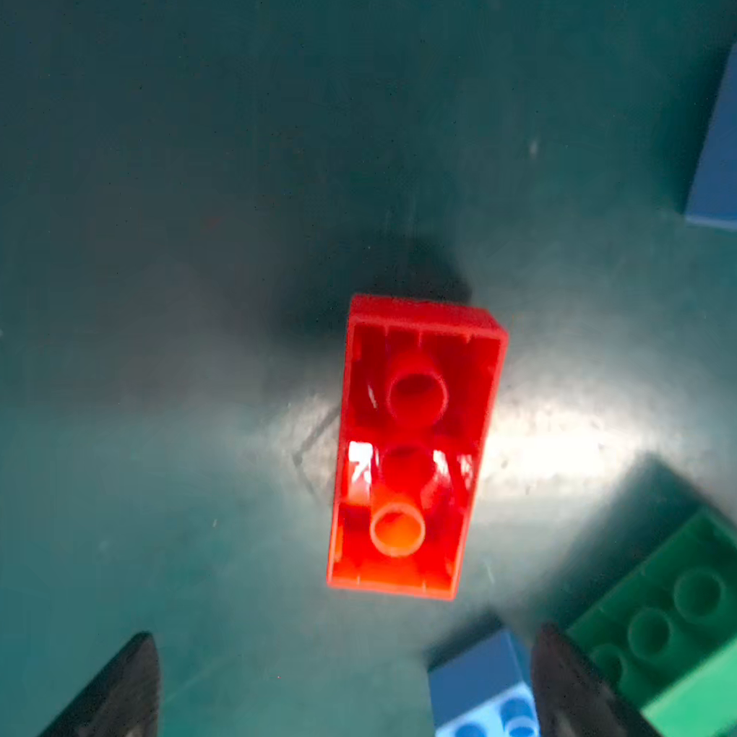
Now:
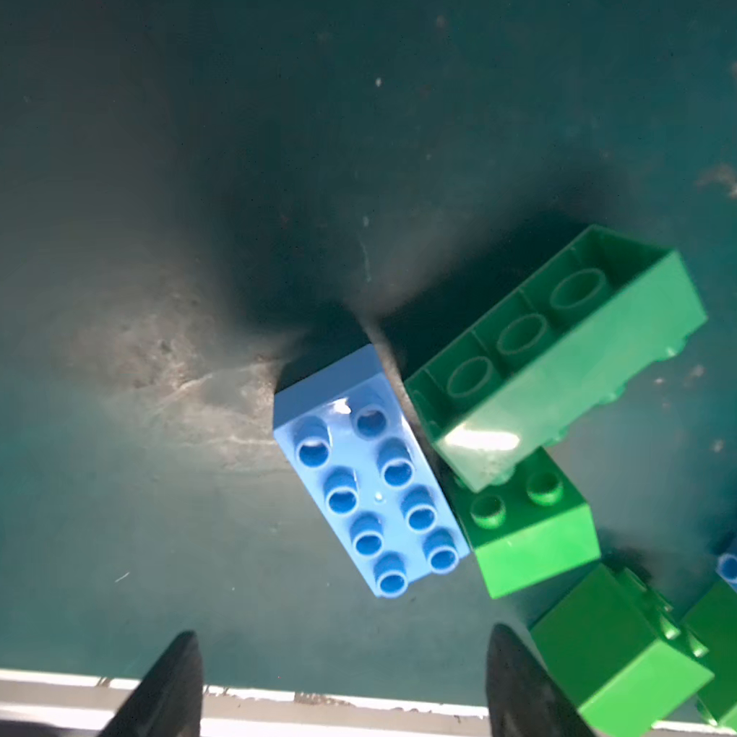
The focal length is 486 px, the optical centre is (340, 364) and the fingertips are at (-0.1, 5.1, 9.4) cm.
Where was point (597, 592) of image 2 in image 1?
out of view
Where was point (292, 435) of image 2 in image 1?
[455, 735]
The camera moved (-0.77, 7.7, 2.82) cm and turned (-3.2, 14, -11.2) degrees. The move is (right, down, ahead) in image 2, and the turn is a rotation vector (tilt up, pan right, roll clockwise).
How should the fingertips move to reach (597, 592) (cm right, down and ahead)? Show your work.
Same point in image 1: out of view, so can't triangulate
Depth by eye ≈ 17.2 cm
Right of the camera ≈ 9.1 cm
Down from the camera ≈ 7.5 cm
Offset = (right, down, depth) - fingertips = (9.1, 7.5, 17.2) - (-0.1, 5.1, 9.4) = (9.2, 2.4, 7.8) cm
Would the fingertips close on that exact spot? no
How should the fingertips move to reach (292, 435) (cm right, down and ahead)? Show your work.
Same point in image 1: (455, 735)
Lens distortion: small, but non-square pixels can throw off triangulation
Depth by eye ≈ 12.3 cm
Right of the camera = (x - centre x) * depth / focal length = (292 - 340) * 12.3 / 486 = -1.2 cm
Down from the camera = (y - centre y) * depth / focal length = (435 - 364) * 12.3 / 486 = 1.8 cm
Offset = (right, down, depth) - fingertips = (-1.2, 1.8, 12.3) - (-0.1, 5.1, 9.4) = (-1.1, -3.3, 2.9) cm
Would the fingertips close on that exact spot? no
